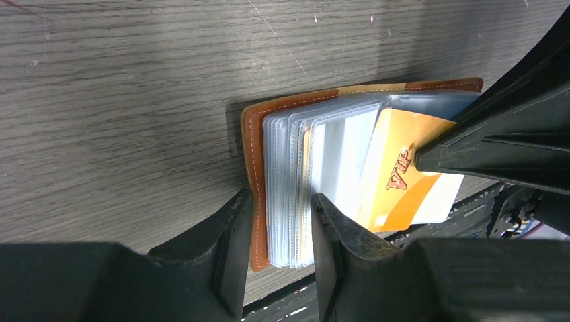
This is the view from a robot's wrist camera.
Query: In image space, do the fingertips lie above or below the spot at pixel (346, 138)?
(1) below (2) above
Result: (1) below
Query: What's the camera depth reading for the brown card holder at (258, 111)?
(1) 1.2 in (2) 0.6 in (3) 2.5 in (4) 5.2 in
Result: (4) 5.2 in
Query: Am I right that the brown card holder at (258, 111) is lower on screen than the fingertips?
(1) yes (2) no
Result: (2) no
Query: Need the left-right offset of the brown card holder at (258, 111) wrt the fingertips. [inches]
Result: Left: 0.4 in.
